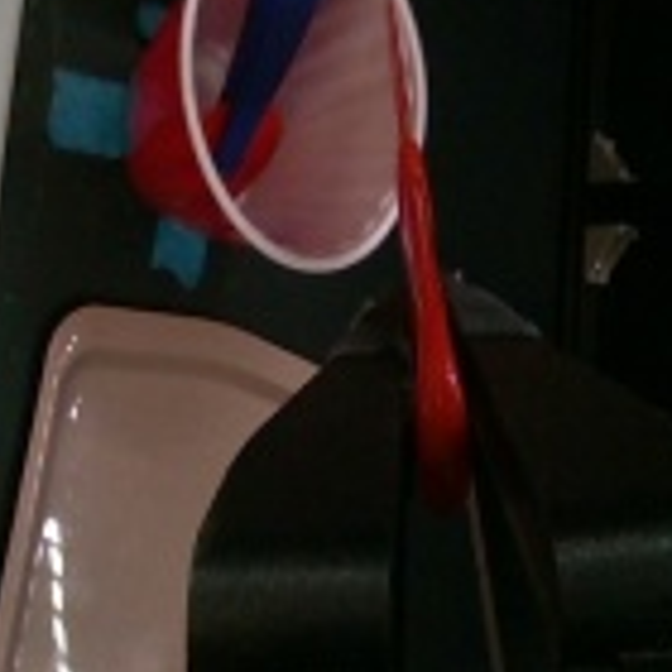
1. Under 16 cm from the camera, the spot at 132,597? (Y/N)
N
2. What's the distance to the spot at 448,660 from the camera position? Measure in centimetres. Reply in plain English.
42.1 cm or so.
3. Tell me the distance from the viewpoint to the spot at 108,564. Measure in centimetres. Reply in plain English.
About 31.5 cm.
